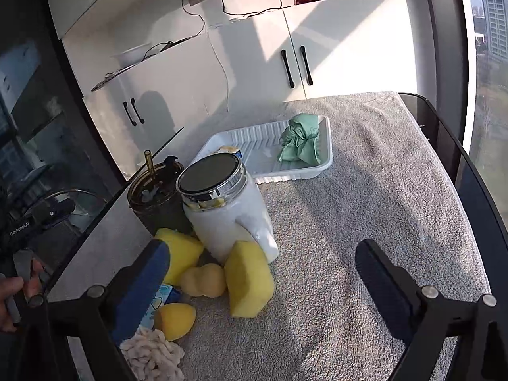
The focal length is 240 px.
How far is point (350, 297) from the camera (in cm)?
20.6
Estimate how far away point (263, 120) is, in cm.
64.2
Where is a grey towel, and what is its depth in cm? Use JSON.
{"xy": [319, 350], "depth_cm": 17.2}
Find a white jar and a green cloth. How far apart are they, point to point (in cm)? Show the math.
White jar: at (224, 206), depth ≈ 23.2 cm
Green cloth: at (299, 140), depth ≈ 41.0 cm
Difference in the image plane ≈ 13.4 cm
Depth difference = 41.0 − 23.2 = 17.8 cm
Straight-line distance = √(difference in the image plane² + depth difference²) = √(13.4² + 17.8²) = 22.3 cm
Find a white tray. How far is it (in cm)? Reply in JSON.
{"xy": [259, 142], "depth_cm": 53.5}
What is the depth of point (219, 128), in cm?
68.4
